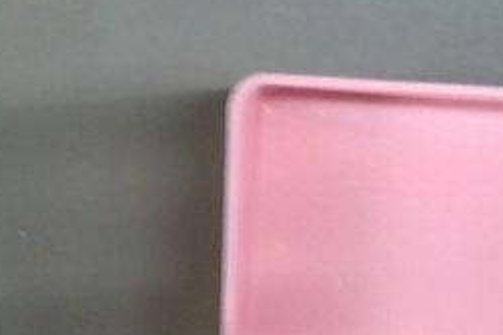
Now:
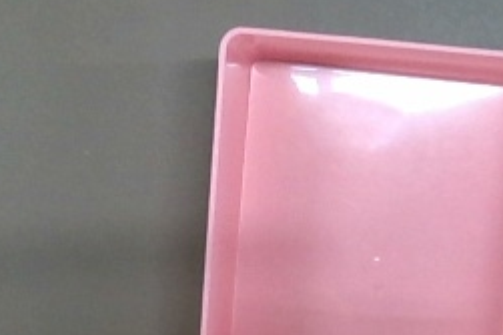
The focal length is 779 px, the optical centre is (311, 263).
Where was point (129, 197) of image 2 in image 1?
[94, 299]
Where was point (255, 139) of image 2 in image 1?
[271, 210]
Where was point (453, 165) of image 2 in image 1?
out of view
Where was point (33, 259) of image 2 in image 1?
out of view
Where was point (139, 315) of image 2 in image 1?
out of view
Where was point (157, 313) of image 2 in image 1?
out of view
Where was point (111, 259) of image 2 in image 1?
out of view
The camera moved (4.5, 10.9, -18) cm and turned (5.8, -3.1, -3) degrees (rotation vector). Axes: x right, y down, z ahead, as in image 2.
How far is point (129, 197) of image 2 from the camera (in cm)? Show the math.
Same point in image 1: (94, 299)
Lens distortion: small
With the camera's turn undone = (94, 299) rotated by (-5.8, 3.1, 3) degrees = (133, 367)
Shift in y = 367 − 197 = 170 px
Pixels from centre = 367 − 263 = 104 px
Depth = (focal length × move down − pixels from centre × move ahead) ÷ shift = (779 × 10.9 − 104 × (-18)) ÷ 170 = (8491.1 − (-1872)) ÷ 170 = 10363.1 ÷ 170 = 61.0 cm
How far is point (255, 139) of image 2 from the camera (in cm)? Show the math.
Same point in image 1: (271, 210)
Lens distortion: small
With the camera's turn undone = (271, 210) rotated by (-5.8, 3.1, 3) degrees = (314, 288)
Shift in y = 288 − 139 = 149 px
Pixels from centre = 288 − 263 = 25 px
Depth = (focal length × move down − pixels from centre × move ahead) ÷ shift = (779 × 10.9 − 25 × (-18)) ÷ 149 = (8491.1 − (-450)) ÷ 149 = 8941.1 ÷ 149 = 60.0 cm
